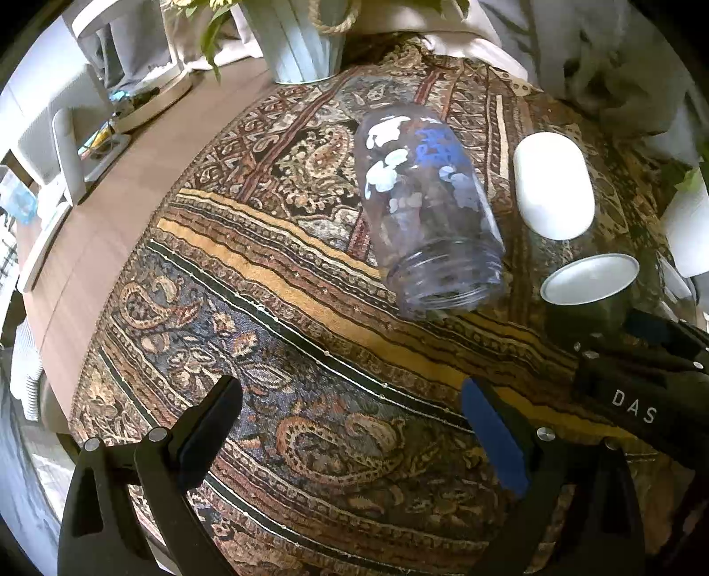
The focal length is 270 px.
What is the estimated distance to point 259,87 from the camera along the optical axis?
27.7 centimetres

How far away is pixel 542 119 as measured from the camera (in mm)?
249

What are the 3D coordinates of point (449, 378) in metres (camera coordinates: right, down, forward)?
(0.056, 0.044, 0.142)

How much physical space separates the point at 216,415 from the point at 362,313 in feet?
0.324

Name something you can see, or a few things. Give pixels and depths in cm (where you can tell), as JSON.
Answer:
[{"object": "clear printed cup", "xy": [425, 212]}, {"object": "patterned cloth", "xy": [309, 354], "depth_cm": 15.0}]

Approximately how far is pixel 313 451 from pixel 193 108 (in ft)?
1.474

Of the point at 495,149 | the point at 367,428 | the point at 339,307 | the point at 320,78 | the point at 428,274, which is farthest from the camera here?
the point at 320,78

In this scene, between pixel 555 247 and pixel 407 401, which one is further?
pixel 555 247

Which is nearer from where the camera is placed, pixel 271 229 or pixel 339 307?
pixel 339 307

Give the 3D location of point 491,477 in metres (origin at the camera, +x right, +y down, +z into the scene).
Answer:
(0.082, 0.103, 0.118)

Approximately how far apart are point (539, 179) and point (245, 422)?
24.2 centimetres

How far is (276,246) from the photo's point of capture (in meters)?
0.174

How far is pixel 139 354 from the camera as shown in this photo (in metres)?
0.150

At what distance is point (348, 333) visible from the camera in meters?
0.153

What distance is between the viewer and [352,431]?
5.27 inches

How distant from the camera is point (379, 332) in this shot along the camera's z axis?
6.02 inches

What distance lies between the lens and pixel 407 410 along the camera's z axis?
0.137 meters

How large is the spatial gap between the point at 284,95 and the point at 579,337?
0.370 m
